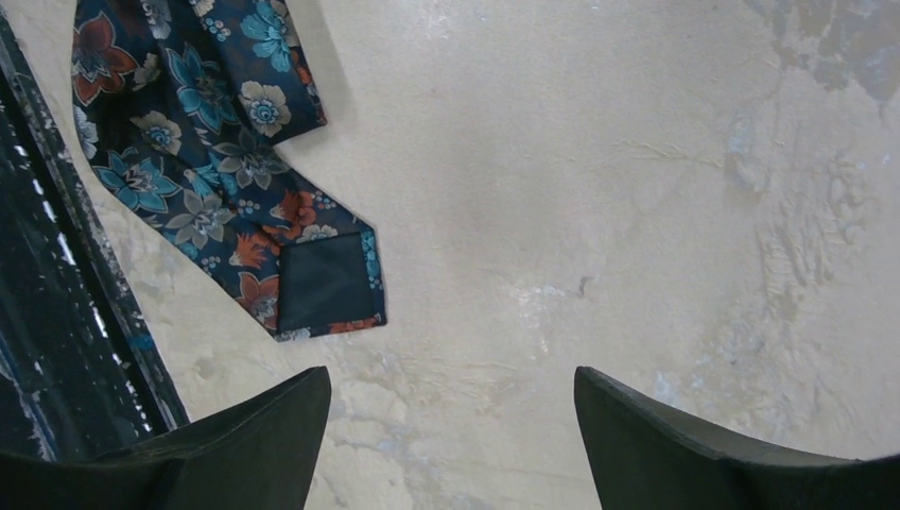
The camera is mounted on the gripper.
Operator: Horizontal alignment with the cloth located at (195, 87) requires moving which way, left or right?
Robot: Left
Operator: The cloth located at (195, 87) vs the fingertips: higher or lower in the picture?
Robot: Higher
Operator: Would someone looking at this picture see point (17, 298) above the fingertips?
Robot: Yes
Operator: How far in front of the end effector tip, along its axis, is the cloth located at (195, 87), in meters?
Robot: 0.135 meters
